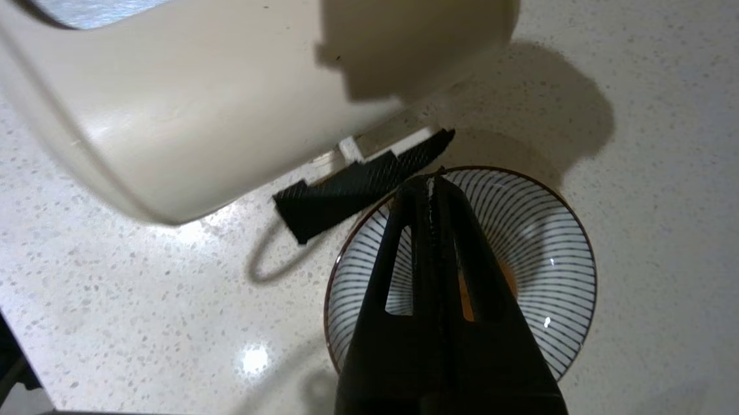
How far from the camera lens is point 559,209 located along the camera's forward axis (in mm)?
264

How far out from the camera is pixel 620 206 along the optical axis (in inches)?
11.89

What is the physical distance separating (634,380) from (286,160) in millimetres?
364

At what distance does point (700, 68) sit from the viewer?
290mm

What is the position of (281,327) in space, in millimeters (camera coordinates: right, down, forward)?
(-58, 80, 282)

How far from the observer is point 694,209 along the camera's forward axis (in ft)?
1.023

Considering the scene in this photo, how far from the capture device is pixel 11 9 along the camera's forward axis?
86mm

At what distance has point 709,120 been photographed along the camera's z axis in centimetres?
29.9

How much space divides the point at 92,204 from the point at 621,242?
0.358m

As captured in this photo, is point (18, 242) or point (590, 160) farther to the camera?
point (590, 160)

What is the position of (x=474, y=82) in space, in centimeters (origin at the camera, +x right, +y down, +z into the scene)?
(6.8, -8.1, 27.0)

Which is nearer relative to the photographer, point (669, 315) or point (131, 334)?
point (131, 334)

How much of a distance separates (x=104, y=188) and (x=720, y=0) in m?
0.384

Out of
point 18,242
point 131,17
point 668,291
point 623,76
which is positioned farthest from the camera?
point 668,291

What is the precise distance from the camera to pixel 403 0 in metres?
0.097

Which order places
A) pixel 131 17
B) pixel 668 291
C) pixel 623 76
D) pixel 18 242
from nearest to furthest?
pixel 131 17
pixel 18 242
pixel 623 76
pixel 668 291

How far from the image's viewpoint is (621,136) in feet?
0.956

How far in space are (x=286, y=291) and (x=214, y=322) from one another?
50 millimetres

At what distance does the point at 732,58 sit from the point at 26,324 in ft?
1.653

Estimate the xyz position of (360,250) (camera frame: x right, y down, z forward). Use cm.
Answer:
(-0.5, 2.6, 25.5)

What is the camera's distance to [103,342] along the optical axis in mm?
266

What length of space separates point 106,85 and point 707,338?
44.4 cm

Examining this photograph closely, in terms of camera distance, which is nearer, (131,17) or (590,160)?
(131,17)
